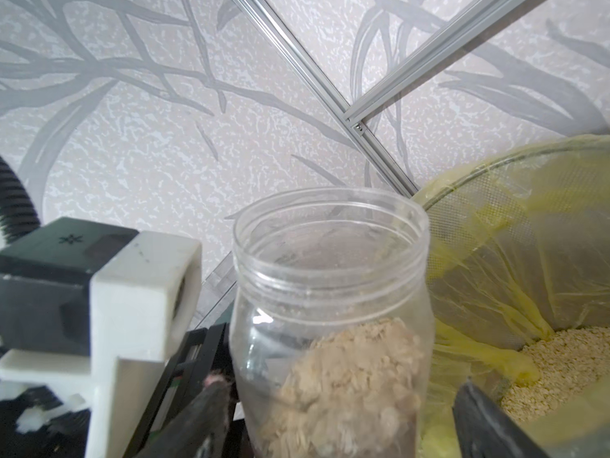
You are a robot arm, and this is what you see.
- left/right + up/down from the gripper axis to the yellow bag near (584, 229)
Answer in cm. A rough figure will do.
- The sideways and vertical offset from the gripper's axis to the yellow bag near (584, 229) is 24 centimetres to the right and 3 centimetres down.
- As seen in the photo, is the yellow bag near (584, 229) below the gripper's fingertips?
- No.
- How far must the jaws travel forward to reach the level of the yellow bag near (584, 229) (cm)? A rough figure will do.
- I'd say 18 centimetres.
